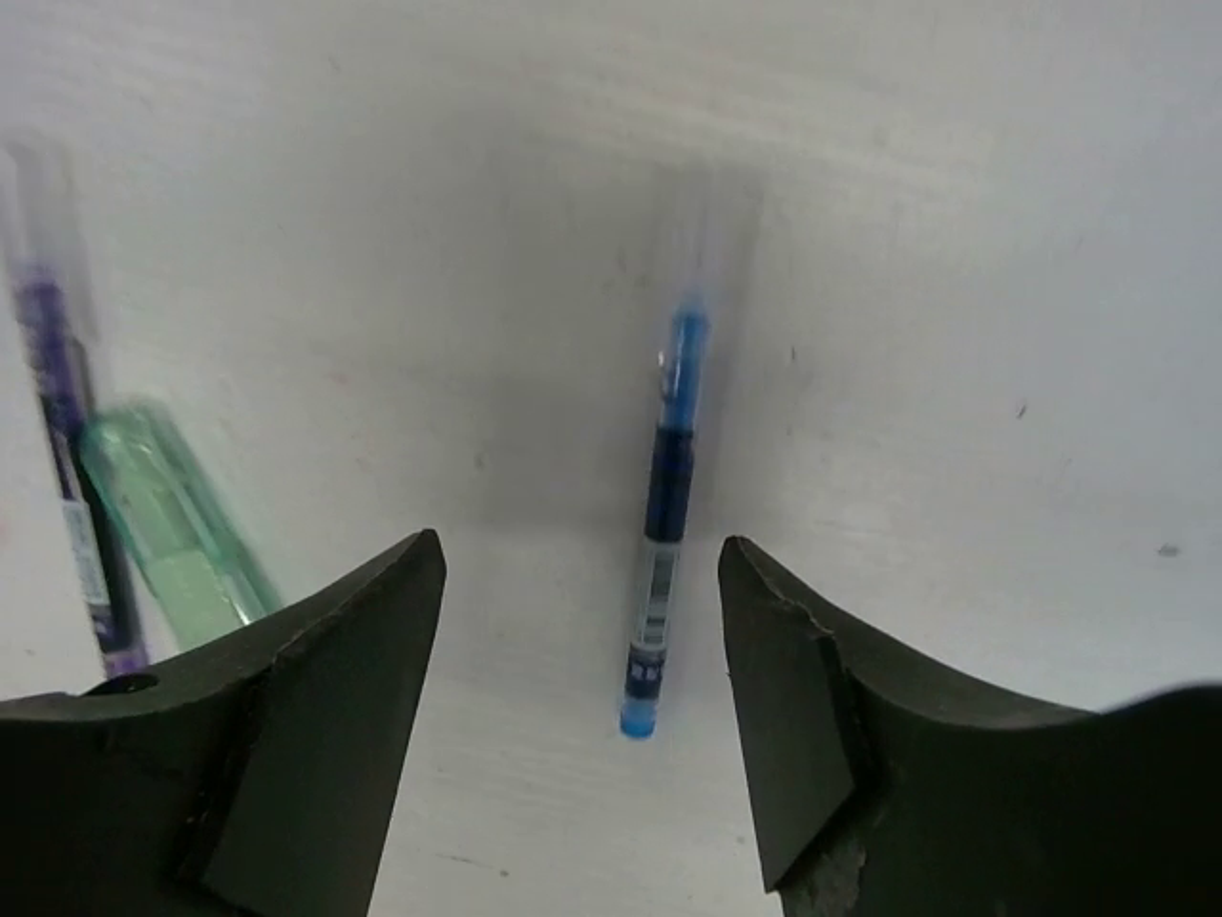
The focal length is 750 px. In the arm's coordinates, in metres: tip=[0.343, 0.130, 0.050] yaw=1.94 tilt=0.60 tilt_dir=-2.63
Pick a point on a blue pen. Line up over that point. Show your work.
Blue pen: pixel (673, 467)
Spot straight below the gripper: (601, 494)
Gap right in the image: about 0.018 m
Gap up in the image: about 0.009 m
Image right, in the arm's axes = (cos(yaw), sin(yaw)) = (cos(1.94), sin(1.94)) = (-0.361, 0.933)
Image up, in the arm's axes = (-sin(yaw), cos(yaw)) = (-0.933, -0.361)
Move = gap right * image right + gap up * image up = 0.018 * (-0.361, 0.933) + 0.009 * (-0.933, -0.361) = (-0.015, 0.014) m
Target = tip + move = (0.343, 0.130) + (-0.015, 0.014) = (0.328, 0.144) m
Length of the move = sqrt((-0.015)^2 + 0.014^2) = 0.021 m
Lined up before the move (within 0.02 m)? 0.021 >= 0.02, so no
